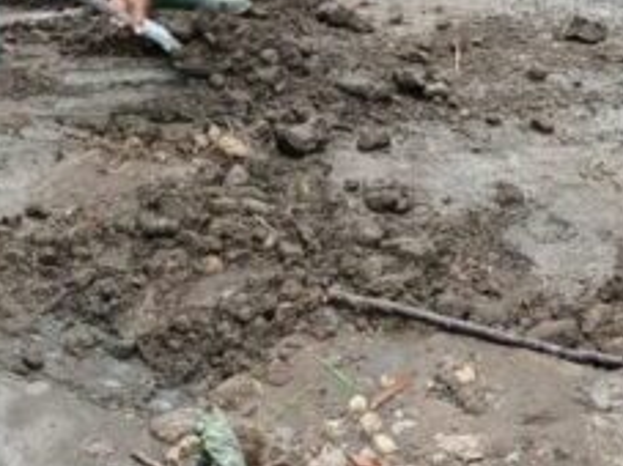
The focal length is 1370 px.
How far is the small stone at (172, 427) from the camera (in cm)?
234.2
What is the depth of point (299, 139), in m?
3.170
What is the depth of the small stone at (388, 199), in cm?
297.9
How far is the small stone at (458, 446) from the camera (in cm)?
234.2
